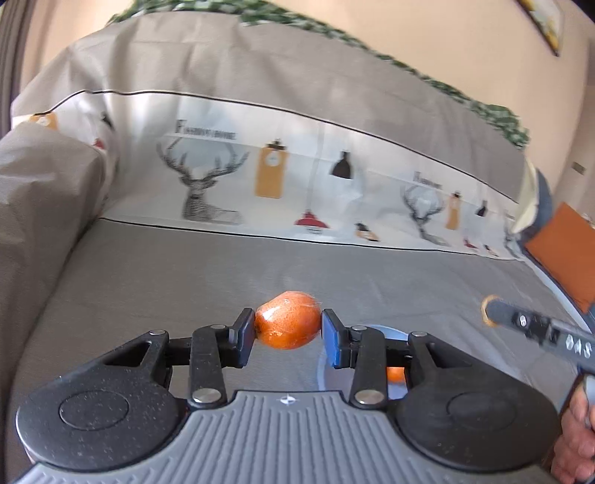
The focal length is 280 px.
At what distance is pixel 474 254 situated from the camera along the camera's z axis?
0.776 meters

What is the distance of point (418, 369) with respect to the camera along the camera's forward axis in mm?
72

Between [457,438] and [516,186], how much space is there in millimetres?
1327

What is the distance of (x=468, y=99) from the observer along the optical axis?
0.759 meters

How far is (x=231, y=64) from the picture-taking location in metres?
0.480

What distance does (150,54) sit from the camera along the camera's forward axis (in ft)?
1.357

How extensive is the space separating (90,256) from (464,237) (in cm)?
104.4

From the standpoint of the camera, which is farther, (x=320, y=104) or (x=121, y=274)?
(x=320, y=104)

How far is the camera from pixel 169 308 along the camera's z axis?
12.72 inches

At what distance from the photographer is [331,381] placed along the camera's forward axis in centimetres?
29.2

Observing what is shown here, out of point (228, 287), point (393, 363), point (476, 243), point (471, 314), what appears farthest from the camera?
point (476, 243)

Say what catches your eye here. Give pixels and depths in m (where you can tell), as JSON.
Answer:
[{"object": "grey sofa seat", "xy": [156, 276], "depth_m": 0.362}, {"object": "plastic-wrapped orange fruit", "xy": [288, 321], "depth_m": 0.135}, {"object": "pale blue bowl", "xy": [327, 369]}]

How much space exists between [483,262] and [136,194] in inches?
38.79

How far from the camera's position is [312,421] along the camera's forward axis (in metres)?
0.053

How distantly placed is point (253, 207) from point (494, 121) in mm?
1019

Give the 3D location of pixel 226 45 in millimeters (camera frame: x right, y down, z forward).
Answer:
(-136, -429, 460)

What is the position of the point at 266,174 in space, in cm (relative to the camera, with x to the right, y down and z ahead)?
(-5.4, -16.2, 59.3)

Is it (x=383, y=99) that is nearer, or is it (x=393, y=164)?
(x=383, y=99)
